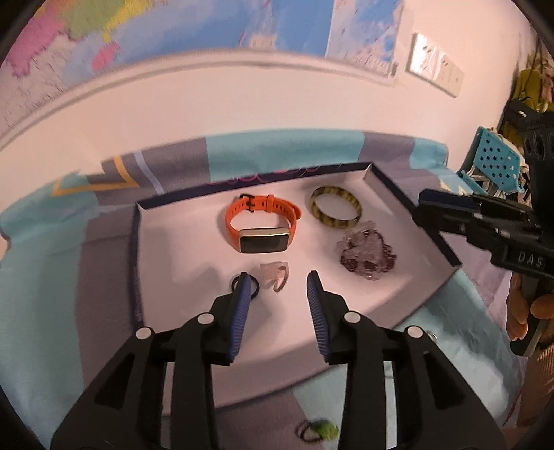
| estimated depth of the surface at [223, 265] | 17.4 cm |
| the surface at [278, 307] camera range | 15.6 cm |
| measured depth of the surface at [333, 88] | 25.8 cm |
| Distance (the surface at [333, 88], the surface at [381, 283]) | 26.6 cm |
| the surface at [233, 51] distance from the surface at [278, 163] | 16.6 cm |
| camera depth of the surface at [409, 92] | 29.7 cm |
| camera proximity the surface at [278, 163] vs the surface at [233, 51] | the surface at [233, 51] |
| the surface at [381, 283] depth from viewpoint | 17.9 cm |
